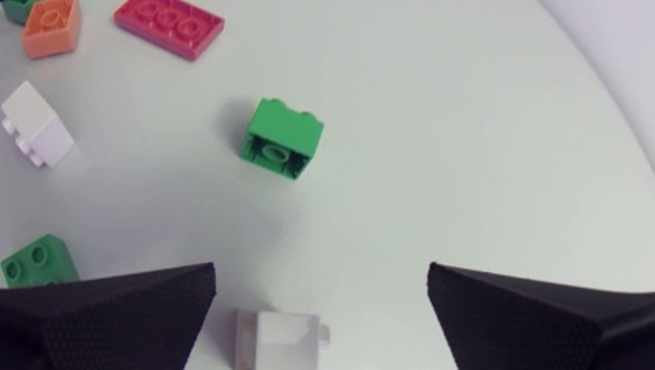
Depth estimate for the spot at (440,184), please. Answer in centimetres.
The depth is 21.3 cm.
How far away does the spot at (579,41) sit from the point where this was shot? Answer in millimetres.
Maybe 402 mm.
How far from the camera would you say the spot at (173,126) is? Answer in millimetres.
It's roughly 168 mm from the lens.
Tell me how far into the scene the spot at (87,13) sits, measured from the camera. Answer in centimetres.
17.0 cm or so.
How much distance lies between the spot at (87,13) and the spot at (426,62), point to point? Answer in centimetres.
I get 24.3 cm.
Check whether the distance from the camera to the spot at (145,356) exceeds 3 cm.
Yes
